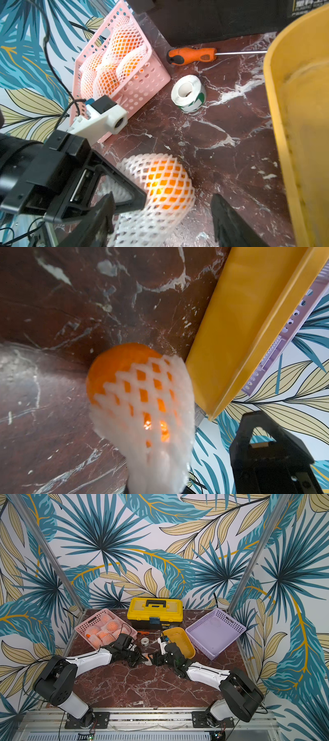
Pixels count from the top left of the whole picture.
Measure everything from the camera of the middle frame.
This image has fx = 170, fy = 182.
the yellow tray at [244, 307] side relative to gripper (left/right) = right
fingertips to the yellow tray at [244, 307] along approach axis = 0.105m
